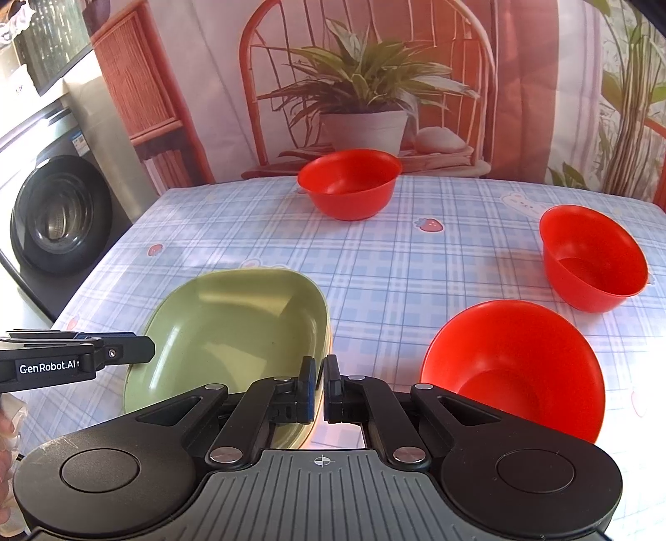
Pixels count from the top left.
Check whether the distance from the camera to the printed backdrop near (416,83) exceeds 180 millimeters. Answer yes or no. Yes.
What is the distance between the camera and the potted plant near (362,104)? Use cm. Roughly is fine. 43
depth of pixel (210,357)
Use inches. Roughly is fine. 8
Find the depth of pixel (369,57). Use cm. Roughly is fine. 37
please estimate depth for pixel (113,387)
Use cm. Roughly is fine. 25
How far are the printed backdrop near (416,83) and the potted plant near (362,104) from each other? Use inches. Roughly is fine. 4
